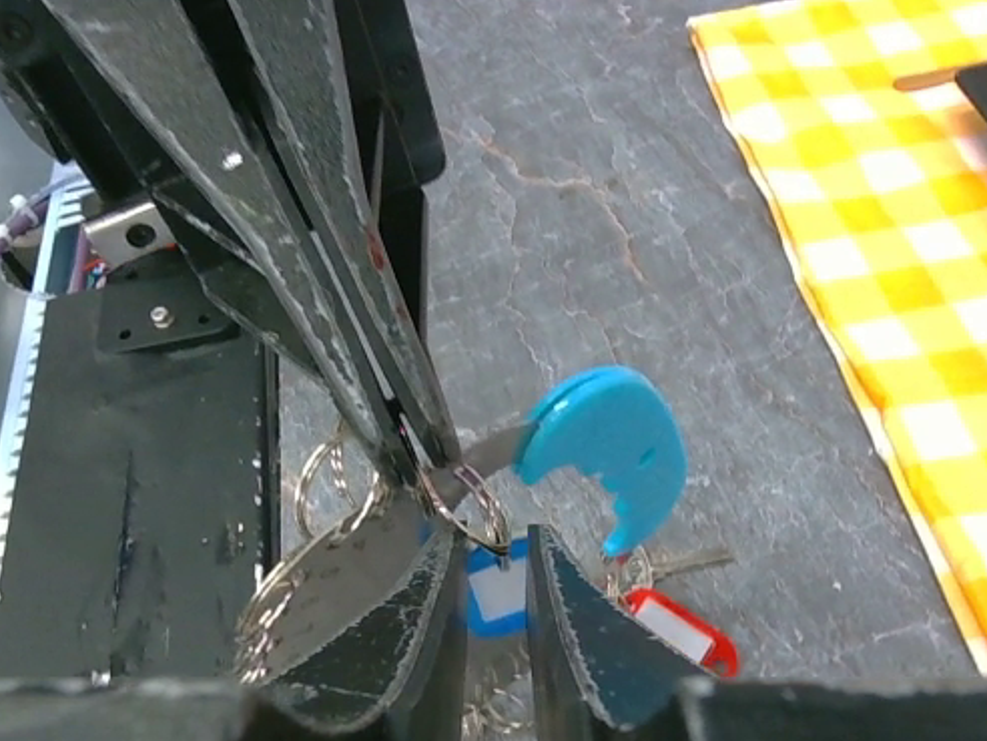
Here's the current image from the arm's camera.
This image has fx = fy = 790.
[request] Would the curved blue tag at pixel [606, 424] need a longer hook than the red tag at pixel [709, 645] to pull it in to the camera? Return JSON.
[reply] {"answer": "no"}
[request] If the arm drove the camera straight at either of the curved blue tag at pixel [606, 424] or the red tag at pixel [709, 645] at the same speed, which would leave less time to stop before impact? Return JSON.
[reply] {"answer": "the curved blue tag"}
